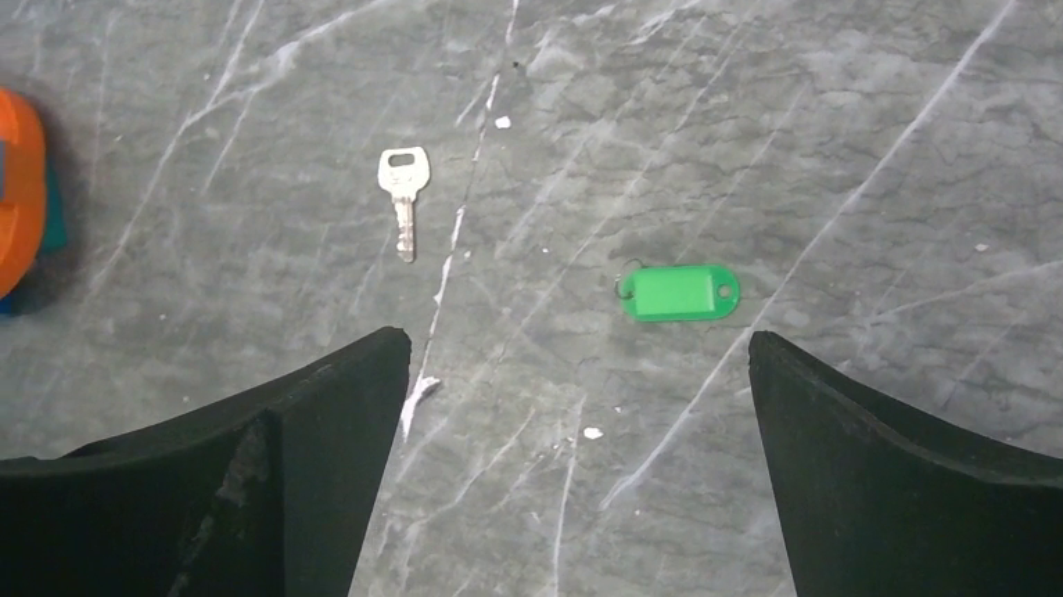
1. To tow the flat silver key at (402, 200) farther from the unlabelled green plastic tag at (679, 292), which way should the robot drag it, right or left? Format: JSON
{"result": "left"}
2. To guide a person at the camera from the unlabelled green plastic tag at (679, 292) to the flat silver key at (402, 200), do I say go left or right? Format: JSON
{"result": "left"}
